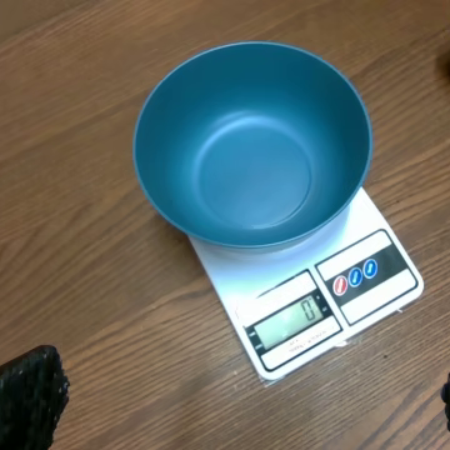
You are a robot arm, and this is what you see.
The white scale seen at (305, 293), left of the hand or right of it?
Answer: Right.
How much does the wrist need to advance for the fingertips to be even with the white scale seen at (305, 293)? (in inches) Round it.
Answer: Roughly 8 in ahead of the tips.
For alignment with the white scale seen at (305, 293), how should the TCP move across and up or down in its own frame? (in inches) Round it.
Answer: It's 1 in right and 5 in down in the gripper's frame.
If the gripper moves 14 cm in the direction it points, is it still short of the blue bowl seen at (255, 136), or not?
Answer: Yes
